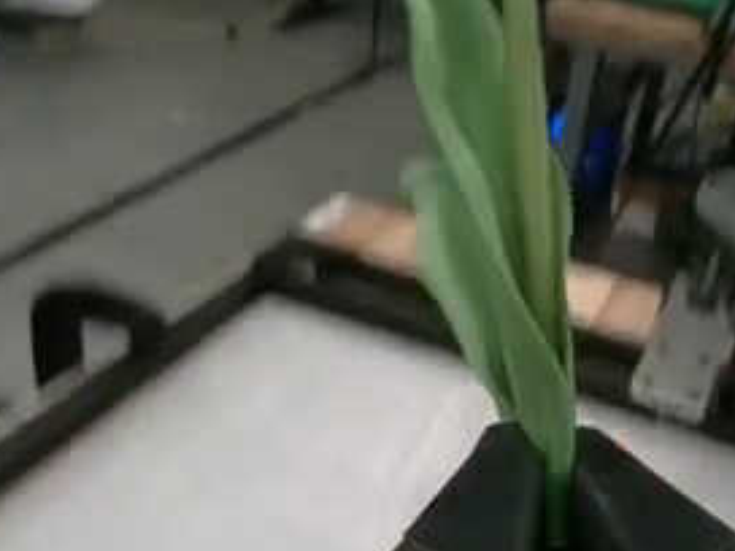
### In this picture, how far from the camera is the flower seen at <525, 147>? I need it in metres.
0.10 m

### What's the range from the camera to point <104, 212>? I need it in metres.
2.63 m

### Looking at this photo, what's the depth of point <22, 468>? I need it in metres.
0.48 m

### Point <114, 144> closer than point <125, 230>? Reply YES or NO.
NO

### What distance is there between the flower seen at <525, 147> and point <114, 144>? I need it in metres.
3.10 m

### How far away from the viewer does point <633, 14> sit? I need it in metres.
1.79 m

